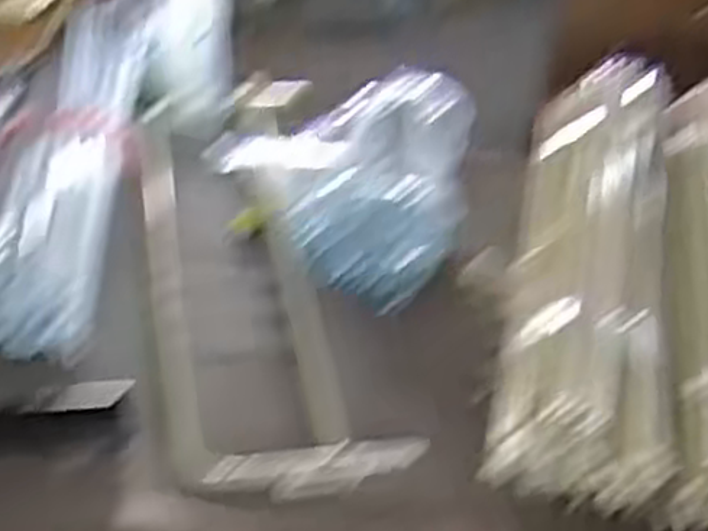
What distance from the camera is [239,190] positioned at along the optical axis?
1.22 m

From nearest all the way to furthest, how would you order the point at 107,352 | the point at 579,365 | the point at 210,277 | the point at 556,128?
1. the point at 579,365
2. the point at 107,352
3. the point at 210,277
4. the point at 556,128

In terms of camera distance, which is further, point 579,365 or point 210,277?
point 210,277

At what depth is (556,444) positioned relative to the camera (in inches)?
35.31

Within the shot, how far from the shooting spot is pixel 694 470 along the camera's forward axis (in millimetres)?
896

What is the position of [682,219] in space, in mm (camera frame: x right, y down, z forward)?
(333, -47, 1126)

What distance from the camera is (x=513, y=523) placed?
92.2 cm

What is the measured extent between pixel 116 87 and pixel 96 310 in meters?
0.39

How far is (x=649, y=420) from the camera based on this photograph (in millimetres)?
904

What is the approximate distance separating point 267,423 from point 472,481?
183 millimetres

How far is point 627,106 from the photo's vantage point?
1321 millimetres

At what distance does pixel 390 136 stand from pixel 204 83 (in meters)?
0.71

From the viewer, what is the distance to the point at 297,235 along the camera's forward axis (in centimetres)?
116.0

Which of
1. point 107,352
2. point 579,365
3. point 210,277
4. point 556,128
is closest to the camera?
point 579,365

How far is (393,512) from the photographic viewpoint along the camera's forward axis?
36.17 inches

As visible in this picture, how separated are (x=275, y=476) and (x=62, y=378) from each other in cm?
23.1

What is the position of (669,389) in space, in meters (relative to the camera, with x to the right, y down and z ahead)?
(0.268, 0.106, 0.938)

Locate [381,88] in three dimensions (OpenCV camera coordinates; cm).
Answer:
(3.2, -20.9, 131.1)

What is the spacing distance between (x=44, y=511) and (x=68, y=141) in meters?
0.47

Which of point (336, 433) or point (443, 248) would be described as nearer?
point (336, 433)

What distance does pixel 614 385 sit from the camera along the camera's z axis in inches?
36.49

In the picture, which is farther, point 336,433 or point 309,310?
point 309,310

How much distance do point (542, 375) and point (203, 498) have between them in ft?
1.01
